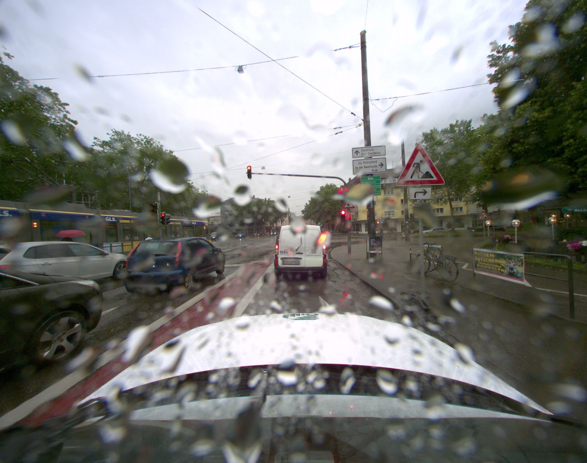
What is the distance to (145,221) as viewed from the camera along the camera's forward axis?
1631 centimetres

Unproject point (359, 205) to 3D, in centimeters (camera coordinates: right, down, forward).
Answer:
(335, -129, 1182)

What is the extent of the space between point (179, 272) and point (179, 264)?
9.4 inches

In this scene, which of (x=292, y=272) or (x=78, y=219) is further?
(x=78, y=219)

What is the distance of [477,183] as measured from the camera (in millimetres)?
21283

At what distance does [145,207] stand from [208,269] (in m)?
42.5

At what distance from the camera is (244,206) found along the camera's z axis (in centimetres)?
7652

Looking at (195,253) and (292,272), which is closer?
(195,253)

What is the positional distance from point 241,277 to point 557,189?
23999 millimetres

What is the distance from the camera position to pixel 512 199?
625 inches

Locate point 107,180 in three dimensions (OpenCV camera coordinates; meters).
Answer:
(-31.20, -8.15, 36.11)

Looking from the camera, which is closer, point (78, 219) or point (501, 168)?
point (78, 219)

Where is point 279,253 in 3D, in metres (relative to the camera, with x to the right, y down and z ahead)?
(-0.59, 0.73, 6.99)

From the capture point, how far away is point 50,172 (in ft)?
91.4

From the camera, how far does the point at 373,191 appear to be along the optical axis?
1137cm

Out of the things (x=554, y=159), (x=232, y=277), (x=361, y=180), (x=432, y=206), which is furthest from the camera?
(x=432, y=206)

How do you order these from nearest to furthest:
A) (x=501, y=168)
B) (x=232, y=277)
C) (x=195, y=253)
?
1. (x=195, y=253)
2. (x=232, y=277)
3. (x=501, y=168)

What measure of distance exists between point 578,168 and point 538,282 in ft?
30.8

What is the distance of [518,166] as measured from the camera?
14752 millimetres

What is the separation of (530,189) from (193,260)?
20215 millimetres

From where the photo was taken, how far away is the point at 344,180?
11939mm

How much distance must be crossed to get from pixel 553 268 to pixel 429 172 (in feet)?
37.5

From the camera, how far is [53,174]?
2844cm
